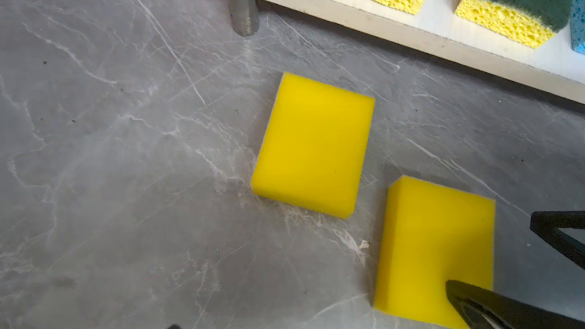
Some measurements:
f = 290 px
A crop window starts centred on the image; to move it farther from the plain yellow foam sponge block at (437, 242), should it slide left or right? left
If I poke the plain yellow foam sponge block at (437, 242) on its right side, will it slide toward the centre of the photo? yes
